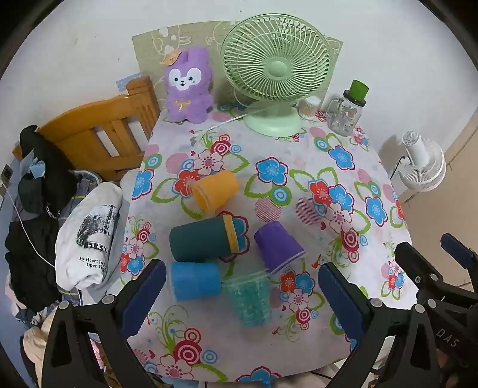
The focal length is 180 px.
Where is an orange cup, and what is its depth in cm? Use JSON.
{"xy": [216, 191], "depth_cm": 32.4}
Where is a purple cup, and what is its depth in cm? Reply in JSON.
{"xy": [277, 246], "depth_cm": 27.8}
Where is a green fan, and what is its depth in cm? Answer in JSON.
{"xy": [276, 71], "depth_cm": 26.5}
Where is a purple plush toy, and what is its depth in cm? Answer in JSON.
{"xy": [188, 86], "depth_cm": 39.1}
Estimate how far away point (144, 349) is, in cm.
23.3
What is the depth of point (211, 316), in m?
0.278
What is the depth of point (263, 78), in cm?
28.9
